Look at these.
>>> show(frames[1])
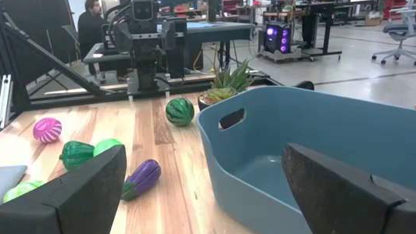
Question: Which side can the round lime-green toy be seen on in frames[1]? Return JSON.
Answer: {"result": "left"}

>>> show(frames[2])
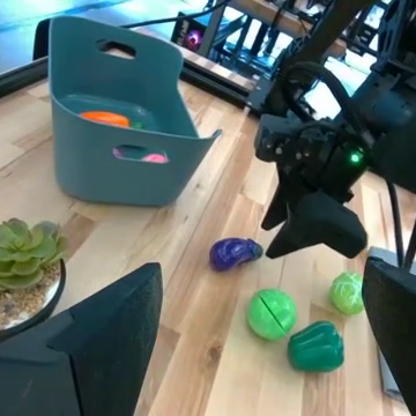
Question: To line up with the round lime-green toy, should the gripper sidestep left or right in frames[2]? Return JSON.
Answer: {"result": "right"}

